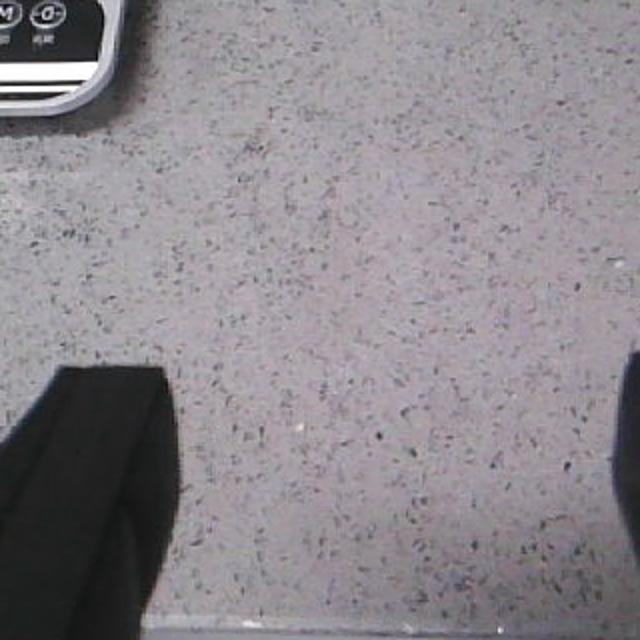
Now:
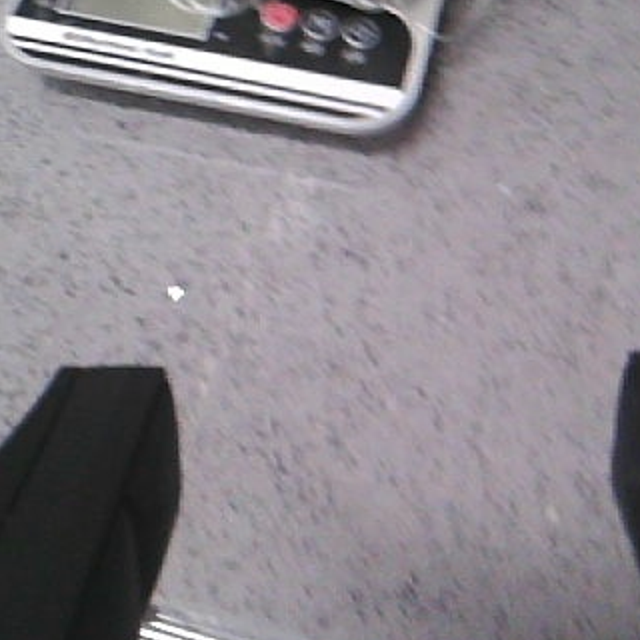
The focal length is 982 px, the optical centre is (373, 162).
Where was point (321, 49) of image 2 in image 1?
[6, 37]
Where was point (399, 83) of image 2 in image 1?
[95, 55]
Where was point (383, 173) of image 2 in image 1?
[96, 148]
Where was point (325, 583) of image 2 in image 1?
hidden
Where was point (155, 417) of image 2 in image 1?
on the gripper
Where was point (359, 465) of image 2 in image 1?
hidden
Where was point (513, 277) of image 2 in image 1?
[239, 219]
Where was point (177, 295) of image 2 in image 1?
out of view
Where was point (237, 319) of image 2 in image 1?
out of view
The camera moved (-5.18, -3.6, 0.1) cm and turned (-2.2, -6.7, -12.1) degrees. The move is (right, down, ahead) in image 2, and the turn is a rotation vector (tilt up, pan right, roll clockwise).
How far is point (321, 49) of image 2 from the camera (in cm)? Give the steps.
Match in image 1: (6, 37)
Lens distortion: small
Corrected for the turn = (6, 37) rotated by (2.2, 6.7, 12.1) degrees = (166, -57)
Parallax in x = 166 - 321 = -155 px
Pixels from centre = 166 - 373 = -207 px
Depth = (focal length * move right - pixels from centre * move ahead) / parallax = (982 * (-5.18) - (-207) * 0.1) / (-155) = (-5086.76 - (-20.7)) / (-155) = -5066.06 / (-155) = 32.7 cm
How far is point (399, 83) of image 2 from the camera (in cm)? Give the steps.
Match in image 1: (95, 55)
Lens distortion: small
Corrected for the turn = (95, 55) rotated by (2.2, 6.7, 12.1) degrees = (245, -23)
Parallax in x = 245 - 399 = -154 px
Pixels from centre = 245 - 373 = -128 px
Depth = (focal length * move right - pixels from centre * move ahead) / parallax = (982 * (-5.18) - (-128) * 0.1) / (-154) = (-5086.76 - (-12.8)) / (-154) = -5073.96 / (-154) = 32.9 cm
